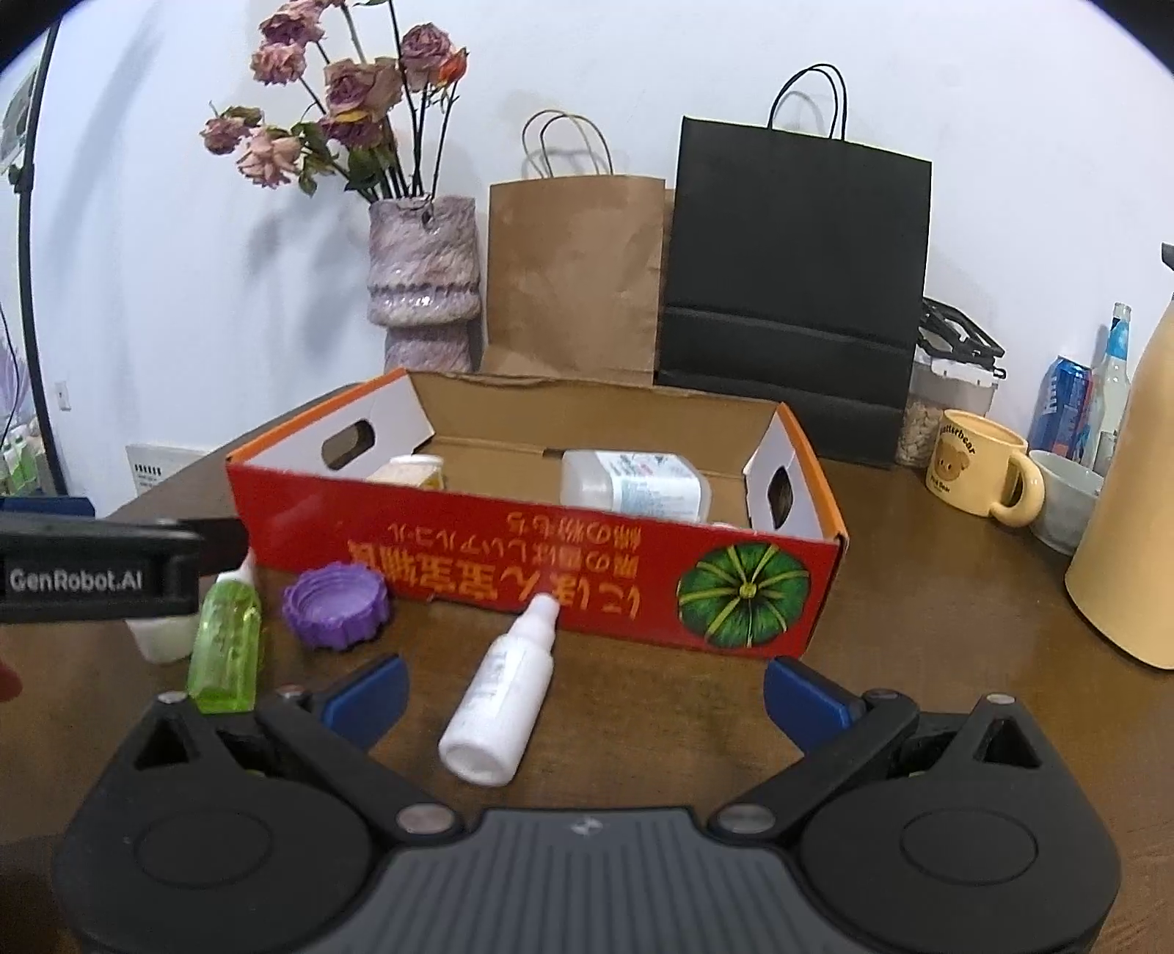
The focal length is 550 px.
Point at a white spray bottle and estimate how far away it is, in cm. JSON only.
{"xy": [507, 696], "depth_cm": 18.9}
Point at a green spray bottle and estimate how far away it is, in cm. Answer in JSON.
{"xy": [224, 641], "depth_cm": 19.4}
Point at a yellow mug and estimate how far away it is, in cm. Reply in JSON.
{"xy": [980, 469], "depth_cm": 40.0}
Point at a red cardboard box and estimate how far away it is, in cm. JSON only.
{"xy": [514, 565], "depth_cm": 25.0}
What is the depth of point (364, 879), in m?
0.043
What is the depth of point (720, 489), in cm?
41.9
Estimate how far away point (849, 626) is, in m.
0.277
